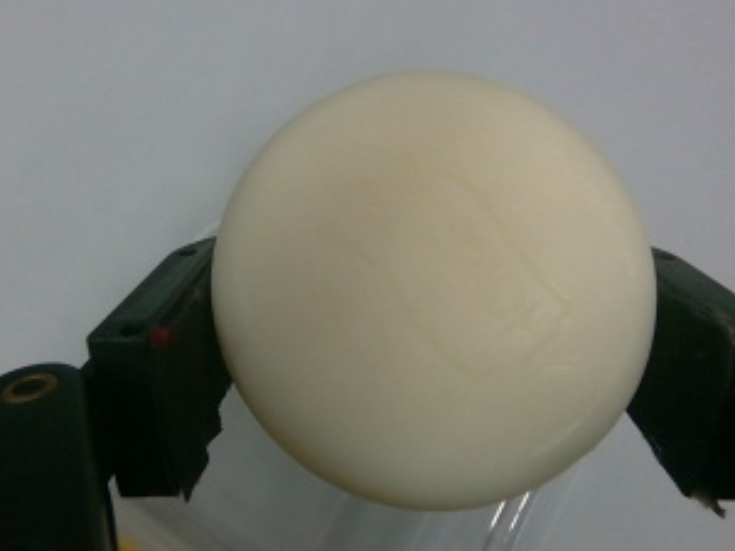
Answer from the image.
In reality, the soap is 5.9 cm wide.
